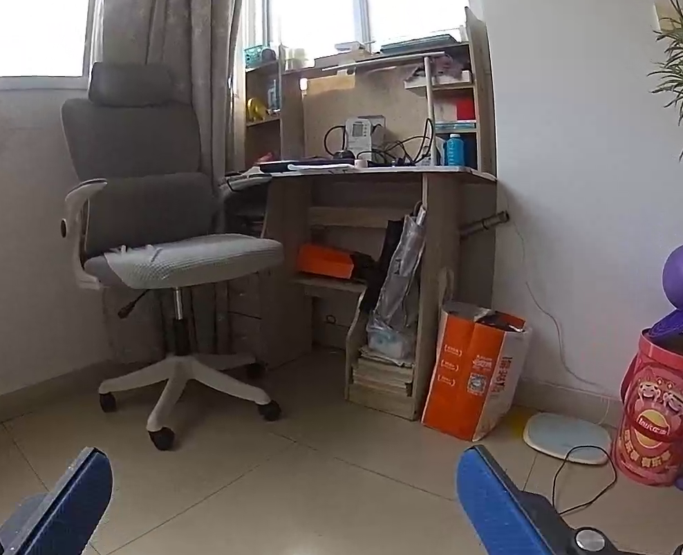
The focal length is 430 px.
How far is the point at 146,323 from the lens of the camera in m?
1.345

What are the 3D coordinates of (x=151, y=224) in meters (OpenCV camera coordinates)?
(-0.567, -0.171, 1.196)

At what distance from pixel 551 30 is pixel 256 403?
1.436 metres

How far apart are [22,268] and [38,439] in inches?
20.90

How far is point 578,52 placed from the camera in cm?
99.6

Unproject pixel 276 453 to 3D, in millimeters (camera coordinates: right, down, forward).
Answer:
(-156, 437, 992)

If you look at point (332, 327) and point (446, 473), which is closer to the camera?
point (446, 473)

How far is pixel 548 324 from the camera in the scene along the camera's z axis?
1.190m

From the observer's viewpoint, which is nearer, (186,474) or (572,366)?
(186,474)

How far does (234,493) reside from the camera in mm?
829

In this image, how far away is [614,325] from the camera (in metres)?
1.065

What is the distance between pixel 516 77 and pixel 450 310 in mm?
745

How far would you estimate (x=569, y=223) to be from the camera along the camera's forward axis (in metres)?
1.115

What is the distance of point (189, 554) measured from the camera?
62.9cm

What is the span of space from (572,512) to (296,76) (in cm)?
176.1

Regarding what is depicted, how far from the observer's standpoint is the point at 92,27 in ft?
3.745

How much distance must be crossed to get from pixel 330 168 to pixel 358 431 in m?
0.730

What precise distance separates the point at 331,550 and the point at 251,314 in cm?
94.9

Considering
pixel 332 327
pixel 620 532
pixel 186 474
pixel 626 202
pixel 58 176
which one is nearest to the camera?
pixel 620 532

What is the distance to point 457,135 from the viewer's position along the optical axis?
1.263m

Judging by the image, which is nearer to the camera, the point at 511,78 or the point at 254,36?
the point at 511,78

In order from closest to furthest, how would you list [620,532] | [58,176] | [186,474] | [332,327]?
[620,532] → [186,474] → [58,176] → [332,327]

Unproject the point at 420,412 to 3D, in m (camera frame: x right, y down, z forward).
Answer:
(0.238, 0.388, 1.193)
